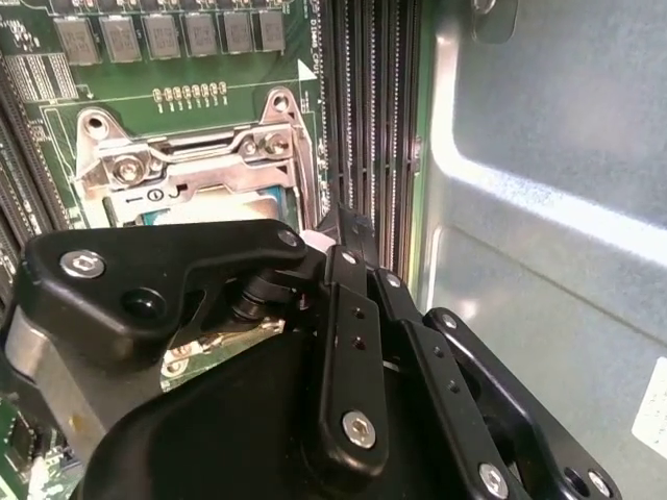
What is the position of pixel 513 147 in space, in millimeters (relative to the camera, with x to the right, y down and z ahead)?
(62, -35, 142)

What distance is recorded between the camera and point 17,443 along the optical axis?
129 mm

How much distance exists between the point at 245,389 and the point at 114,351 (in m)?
0.021

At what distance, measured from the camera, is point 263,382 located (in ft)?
0.239

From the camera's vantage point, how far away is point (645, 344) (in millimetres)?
113

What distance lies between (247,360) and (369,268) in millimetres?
58

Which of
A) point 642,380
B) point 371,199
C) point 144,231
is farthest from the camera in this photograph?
point 371,199

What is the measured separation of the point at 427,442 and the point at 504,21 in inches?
5.06

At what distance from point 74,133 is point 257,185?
5.4 cm

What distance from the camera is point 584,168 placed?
12.1 centimetres

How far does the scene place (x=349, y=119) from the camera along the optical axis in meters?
0.150

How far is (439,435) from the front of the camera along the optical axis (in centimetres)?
7.2

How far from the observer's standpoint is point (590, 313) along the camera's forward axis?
0.127 meters

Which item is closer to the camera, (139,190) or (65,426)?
(65,426)

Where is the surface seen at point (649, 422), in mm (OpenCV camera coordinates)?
(92, 50, 118)

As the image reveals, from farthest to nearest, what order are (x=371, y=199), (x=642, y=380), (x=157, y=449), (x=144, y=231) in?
(x=371, y=199)
(x=642, y=380)
(x=144, y=231)
(x=157, y=449)

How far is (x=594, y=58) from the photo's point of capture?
111mm

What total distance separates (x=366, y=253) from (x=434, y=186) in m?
0.062

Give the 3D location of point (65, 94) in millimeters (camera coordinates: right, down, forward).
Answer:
(-72, -42, 110)

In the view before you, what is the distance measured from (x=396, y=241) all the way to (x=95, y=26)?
0.130 m

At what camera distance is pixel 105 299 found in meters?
0.063

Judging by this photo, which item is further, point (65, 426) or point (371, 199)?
point (371, 199)

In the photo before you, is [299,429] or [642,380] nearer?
[299,429]
